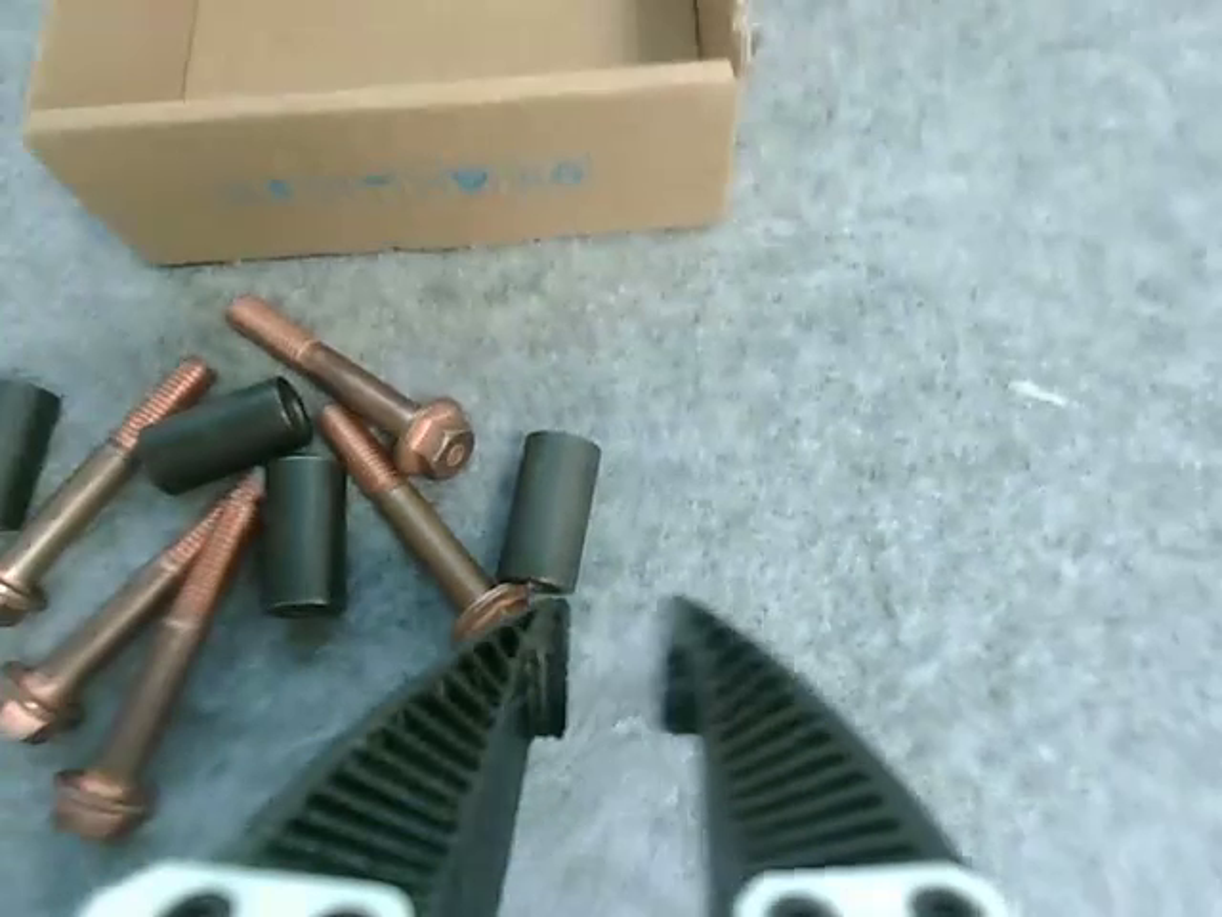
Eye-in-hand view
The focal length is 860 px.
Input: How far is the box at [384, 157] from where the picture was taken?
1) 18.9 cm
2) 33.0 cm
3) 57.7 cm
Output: 1) 18.9 cm
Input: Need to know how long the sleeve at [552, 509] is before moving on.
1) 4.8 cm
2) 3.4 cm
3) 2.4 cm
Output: 2) 3.4 cm
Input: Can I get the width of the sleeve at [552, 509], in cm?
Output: 1.7 cm
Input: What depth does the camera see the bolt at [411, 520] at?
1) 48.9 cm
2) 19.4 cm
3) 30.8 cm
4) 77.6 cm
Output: 2) 19.4 cm
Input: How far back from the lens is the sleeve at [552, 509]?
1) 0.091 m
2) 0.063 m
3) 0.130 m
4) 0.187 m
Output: 4) 0.187 m
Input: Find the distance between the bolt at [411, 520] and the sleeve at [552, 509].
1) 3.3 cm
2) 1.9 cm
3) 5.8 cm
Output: 1) 3.3 cm
